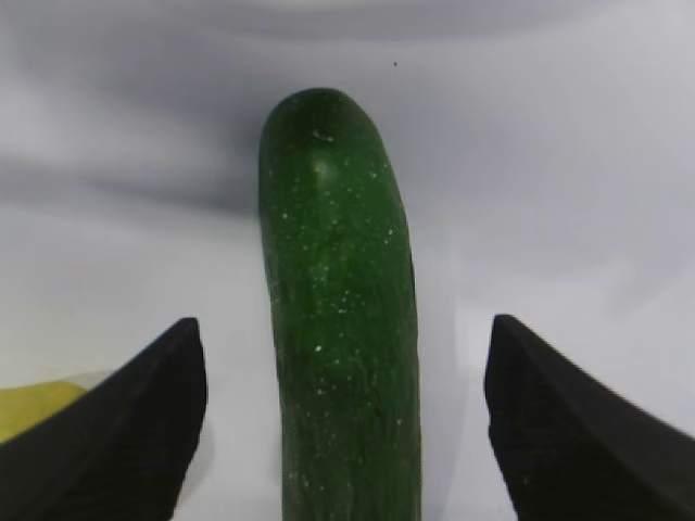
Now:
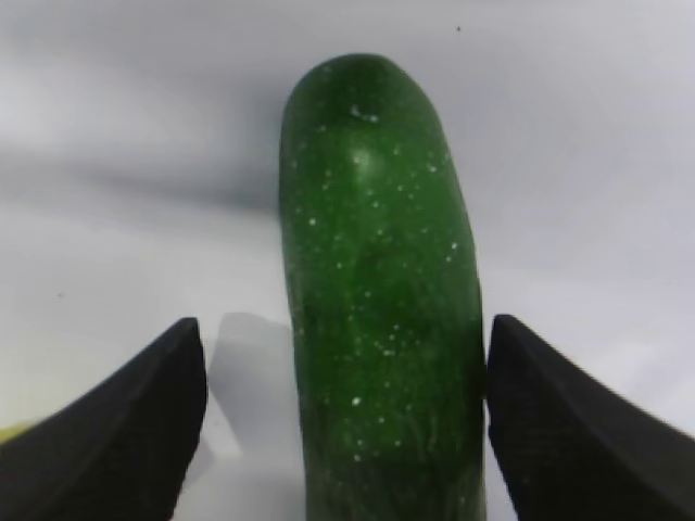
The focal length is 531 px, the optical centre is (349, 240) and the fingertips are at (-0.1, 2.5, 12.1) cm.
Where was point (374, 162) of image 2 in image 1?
[330, 171]
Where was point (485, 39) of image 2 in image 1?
[418, 72]
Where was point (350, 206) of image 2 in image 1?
[312, 204]
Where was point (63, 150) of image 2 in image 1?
[74, 162]
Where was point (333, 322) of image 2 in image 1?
[301, 290]
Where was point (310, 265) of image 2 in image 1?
[283, 249]
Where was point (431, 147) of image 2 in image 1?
[373, 158]
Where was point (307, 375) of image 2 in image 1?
[282, 337]
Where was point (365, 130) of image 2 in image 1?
[323, 148]
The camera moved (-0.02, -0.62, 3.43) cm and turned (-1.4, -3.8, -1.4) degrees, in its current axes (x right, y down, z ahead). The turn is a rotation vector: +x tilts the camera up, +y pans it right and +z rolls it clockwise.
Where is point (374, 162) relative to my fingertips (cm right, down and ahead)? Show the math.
Match in image 1: (330, 171)
Lens distortion: small
Corrected for the turn = (330, 171) rotated by (1.4, 3.8, 1.4) degrees = (367, 158)
Shift in x = 367 - 374 = -7 px, too small to triangulate
Depth by eye: about 10.4 cm
Right of the camera = (x - centre x) * depth / focal length = (374 - 349) * 10.4 / 531 = 0.5 cm
Down from the camera = (y - centre y) * depth / focal length = (162 - 240) * 10.4 / 531 = -1.5 cm
Offset = (right, down, depth) - fingertips = (0.5, -1.5, 10.4) - (-0.1, 2.5, 12.1) = (0.6, -4.0, -1.7) cm
Between the fingers? no
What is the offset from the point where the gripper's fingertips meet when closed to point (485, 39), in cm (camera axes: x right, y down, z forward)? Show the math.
Match in image 1: (418, 72)
Lens distortion: small
Corrected for the turn = (418, 72) rotated by (1.4, 3.8, 1.4) degrees = (459, 58)
Shift in x = 459 - 485 = -26 px
Pixels from centre = 459 - 349 = 110 px
Depth = (focal length * move right - pixels from centre * move ahead) / shift = (531 * (-0.02) - 110 * 3.43) / (-26) = (-10.62 - 377.3) / (-26) = -387.92 / (-26) = 14.9 cm
Right of the camera = (x - centre x) * depth / focal length = (485 - 349) * 14.9 / 531 = 3.8 cm
Down from the camera = (y - centre y) * depth / focal length = (39 - 240) * 14.9 / 531 = -5.6 cm
Offset = (right, down, depth) - fingertips = (3.8, -5.6, 14.9) - (-0.1, 2.5, 12.1) = (3.9, -8.1, 2.8) cm
Between the fingers? no
